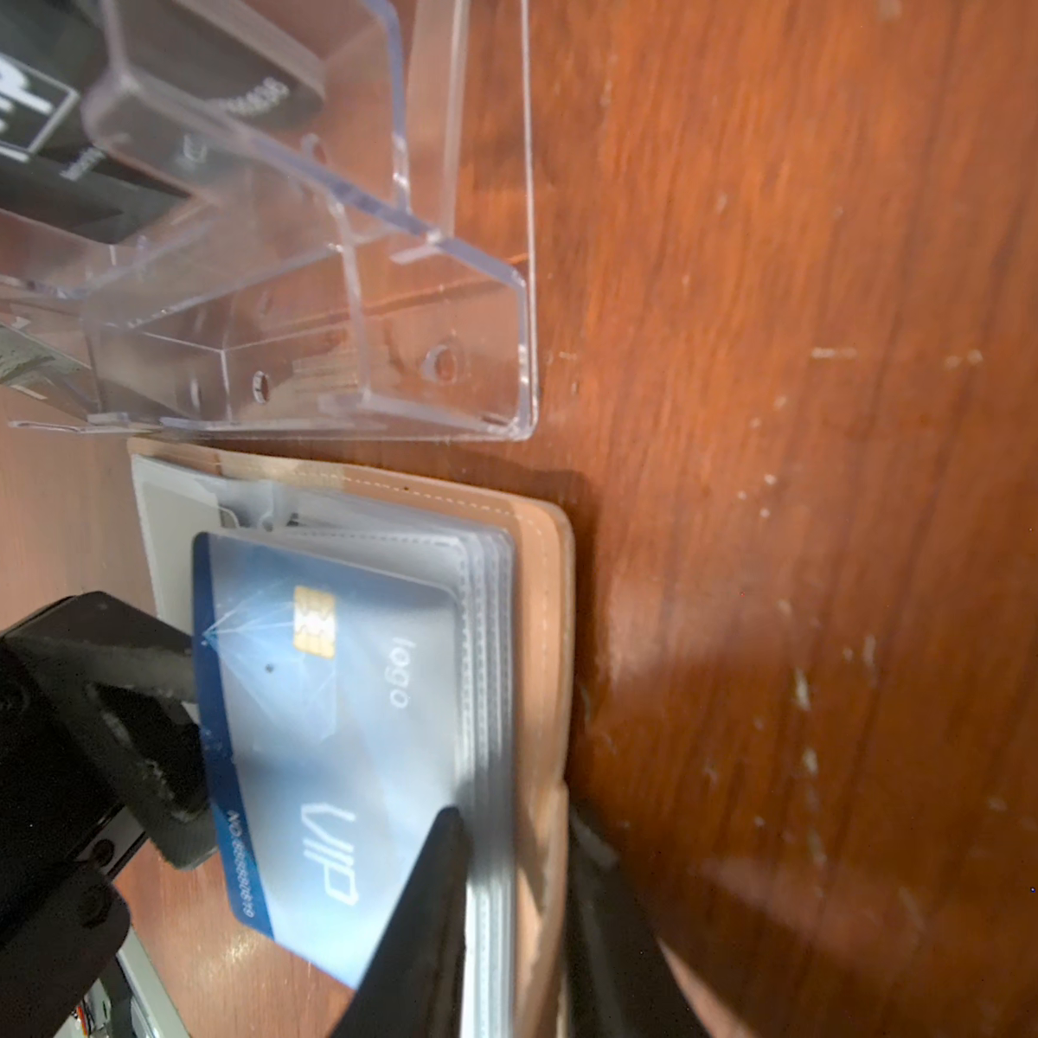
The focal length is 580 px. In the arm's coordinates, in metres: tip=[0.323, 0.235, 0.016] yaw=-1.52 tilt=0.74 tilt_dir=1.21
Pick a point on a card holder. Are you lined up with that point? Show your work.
Card holder: pixel (541, 630)
Going straight down, the gripper lands at: (510, 838)
Offset right in the picture: about 0.003 m
Offset up in the picture: about 0.033 m
Picture right, in the arm's axes = (cos(yaw), sin(yaw)) = (cos(-1.52), sin(-1.52)) = (0.051, -0.999)
Picture up, in the arm's axes = (-sin(yaw), cos(yaw)) = (0.999, 0.051)
Move = offset right * picture right + offset up * picture up = 0.003 * (0.051, -0.999) + 0.033 * (0.999, 0.051) = (0.033, -0.001) m
Target = tip + move = (0.323, 0.235) + (0.033, -0.001) = (0.356, 0.234) m
Length of the move = sqrt(0.033^2 + (-0.001)^2) = 0.033 m
Lined up (within 0.02 m)? 0.033 >= 0.02, so no
